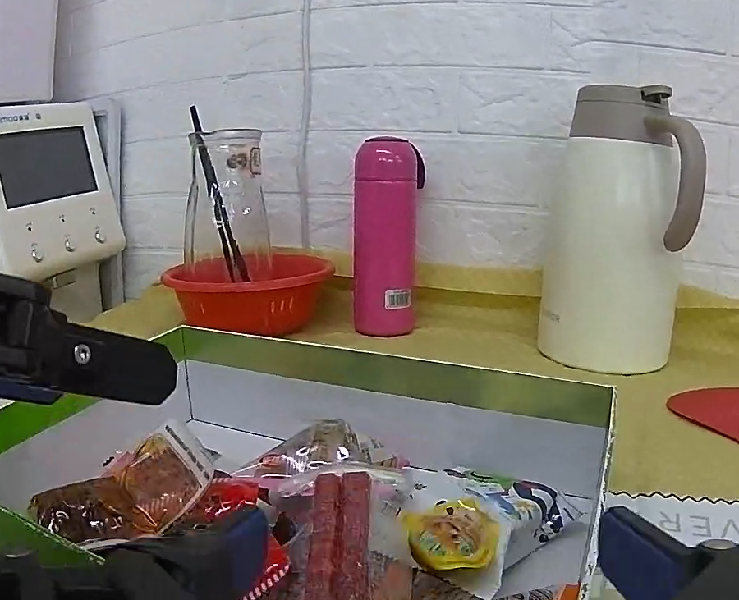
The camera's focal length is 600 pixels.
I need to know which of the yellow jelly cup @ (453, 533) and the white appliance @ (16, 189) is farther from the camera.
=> white appliance
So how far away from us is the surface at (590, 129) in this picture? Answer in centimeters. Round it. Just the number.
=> 50
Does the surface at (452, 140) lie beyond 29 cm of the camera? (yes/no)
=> yes
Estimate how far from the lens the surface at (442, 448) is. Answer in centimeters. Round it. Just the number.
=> 33
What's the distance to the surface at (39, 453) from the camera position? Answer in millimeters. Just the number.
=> 286
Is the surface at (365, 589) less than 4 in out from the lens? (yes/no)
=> no
